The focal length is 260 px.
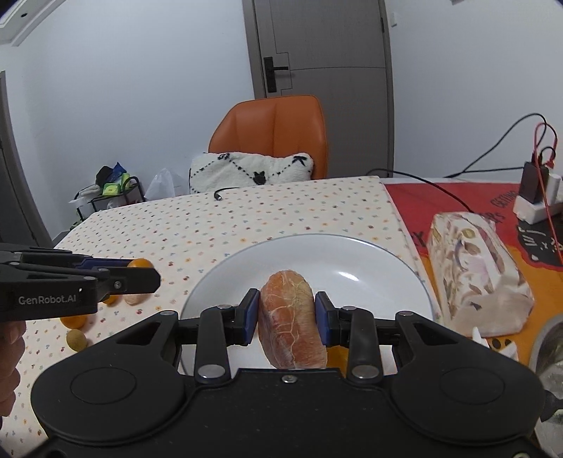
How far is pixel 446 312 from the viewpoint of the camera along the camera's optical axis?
19.6cm

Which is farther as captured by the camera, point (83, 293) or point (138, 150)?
point (138, 150)

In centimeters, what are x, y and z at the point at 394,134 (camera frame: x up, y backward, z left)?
(65.0, -155.9, -69.2)

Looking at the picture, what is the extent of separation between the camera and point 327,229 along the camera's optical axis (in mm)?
364

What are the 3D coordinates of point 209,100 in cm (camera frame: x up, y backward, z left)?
(85.7, -149.8, 52.0)

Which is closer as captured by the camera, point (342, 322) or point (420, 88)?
point (342, 322)

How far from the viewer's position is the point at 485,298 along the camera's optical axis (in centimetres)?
16.0

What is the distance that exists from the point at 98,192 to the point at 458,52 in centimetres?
235.8

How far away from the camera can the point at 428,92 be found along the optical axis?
39.01 inches

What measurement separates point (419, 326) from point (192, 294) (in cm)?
19.7

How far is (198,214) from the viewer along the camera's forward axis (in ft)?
1.498

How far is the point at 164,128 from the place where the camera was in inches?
62.34

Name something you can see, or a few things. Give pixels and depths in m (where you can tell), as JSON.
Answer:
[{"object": "orange chair", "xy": [274, 133], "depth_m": 0.913}, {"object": "peeled pink-orange citrus segment", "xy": [291, 324], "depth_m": 0.111}, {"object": "metal bowl", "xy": [548, 344]}, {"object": "patterned tissue pack", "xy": [478, 274], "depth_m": 0.173}]

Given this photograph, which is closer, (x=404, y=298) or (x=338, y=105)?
(x=404, y=298)

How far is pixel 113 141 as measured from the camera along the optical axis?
1601 mm

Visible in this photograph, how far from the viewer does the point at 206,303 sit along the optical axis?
225 millimetres

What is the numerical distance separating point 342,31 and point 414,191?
1.409m

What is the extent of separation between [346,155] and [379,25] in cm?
93.7
